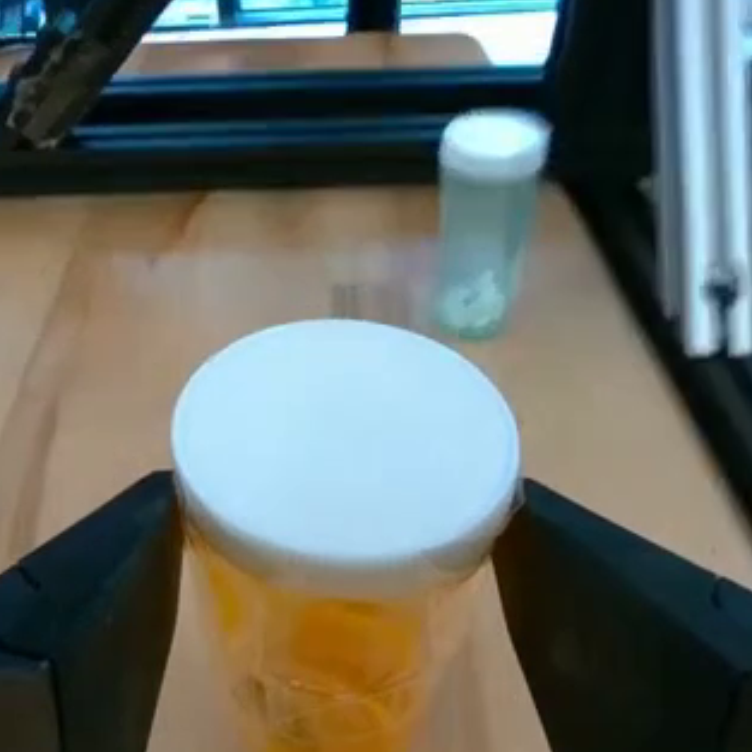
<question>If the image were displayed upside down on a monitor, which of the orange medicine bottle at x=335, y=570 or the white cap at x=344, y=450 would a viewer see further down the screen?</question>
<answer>the white cap</answer>
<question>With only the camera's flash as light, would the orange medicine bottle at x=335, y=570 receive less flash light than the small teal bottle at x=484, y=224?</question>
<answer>no</answer>
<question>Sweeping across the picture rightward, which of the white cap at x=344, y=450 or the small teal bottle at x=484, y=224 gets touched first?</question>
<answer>the white cap</answer>
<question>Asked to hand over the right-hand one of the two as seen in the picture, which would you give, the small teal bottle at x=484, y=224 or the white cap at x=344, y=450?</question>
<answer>the small teal bottle</answer>
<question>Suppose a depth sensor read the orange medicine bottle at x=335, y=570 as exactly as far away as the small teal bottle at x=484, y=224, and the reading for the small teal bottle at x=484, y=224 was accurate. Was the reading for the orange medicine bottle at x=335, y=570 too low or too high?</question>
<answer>too high</answer>
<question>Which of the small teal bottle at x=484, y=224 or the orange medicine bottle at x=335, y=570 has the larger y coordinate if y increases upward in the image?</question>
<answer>the small teal bottle</answer>
